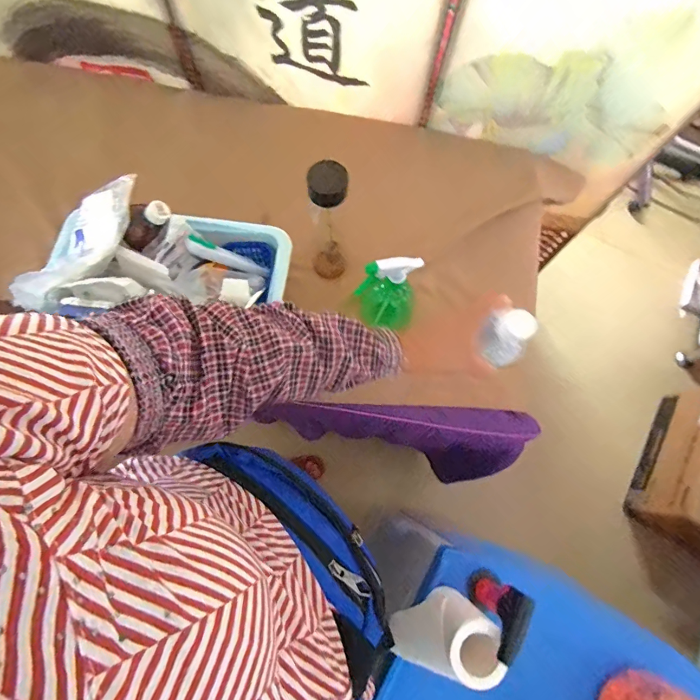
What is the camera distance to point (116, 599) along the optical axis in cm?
14.8

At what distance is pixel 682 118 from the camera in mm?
764

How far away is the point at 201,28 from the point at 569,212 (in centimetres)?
91.0

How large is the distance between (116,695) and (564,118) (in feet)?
3.315

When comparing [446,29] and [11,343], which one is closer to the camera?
[11,343]

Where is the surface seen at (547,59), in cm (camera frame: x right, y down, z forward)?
(34.6, -51.0, 69.8)

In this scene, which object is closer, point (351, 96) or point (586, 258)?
point (351, 96)

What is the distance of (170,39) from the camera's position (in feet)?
2.618

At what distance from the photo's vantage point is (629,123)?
2.563 feet

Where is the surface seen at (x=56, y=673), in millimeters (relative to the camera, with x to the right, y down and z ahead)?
(-91, 101, 124)

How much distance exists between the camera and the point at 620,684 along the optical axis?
48.0 cm

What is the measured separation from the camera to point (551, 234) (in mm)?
1156

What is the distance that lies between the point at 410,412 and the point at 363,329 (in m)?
0.350

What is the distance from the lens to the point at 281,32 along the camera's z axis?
28.67 inches

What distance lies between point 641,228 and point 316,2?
1.563 metres

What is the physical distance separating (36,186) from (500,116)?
1.159 meters

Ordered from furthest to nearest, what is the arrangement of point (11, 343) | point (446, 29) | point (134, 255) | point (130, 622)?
point (446, 29) > point (134, 255) > point (11, 343) > point (130, 622)

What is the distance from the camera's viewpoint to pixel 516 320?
0.404 meters

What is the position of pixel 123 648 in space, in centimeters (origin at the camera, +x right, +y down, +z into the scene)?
(-8.0, 10.6, 14.1)

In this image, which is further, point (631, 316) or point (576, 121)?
point (631, 316)

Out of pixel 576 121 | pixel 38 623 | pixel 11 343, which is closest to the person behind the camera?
pixel 38 623

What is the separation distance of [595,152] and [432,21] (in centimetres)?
44.7

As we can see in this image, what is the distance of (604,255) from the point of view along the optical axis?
1743 millimetres
